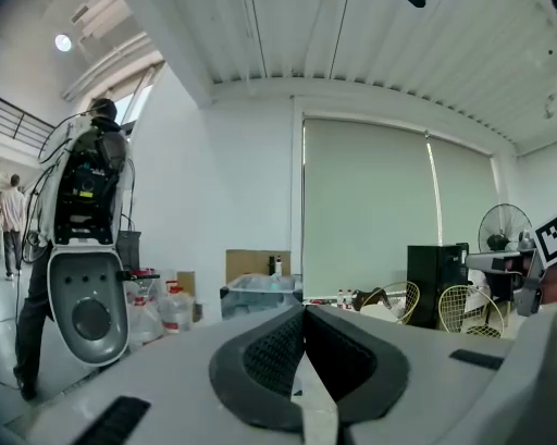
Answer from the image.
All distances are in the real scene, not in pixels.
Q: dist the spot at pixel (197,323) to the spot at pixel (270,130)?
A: Approx. 2.07 m
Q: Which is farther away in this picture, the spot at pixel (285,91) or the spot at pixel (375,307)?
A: The spot at pixel (285,91)
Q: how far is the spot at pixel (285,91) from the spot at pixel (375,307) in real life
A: Approx. 2.46 m
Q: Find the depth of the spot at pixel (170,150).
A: Approx. 1.72 m
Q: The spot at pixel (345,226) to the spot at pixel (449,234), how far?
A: Approx. 1.53 m
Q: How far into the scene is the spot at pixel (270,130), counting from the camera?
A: Approx. 1.62 m
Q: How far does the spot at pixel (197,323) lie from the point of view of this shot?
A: Approx. 1.37 m
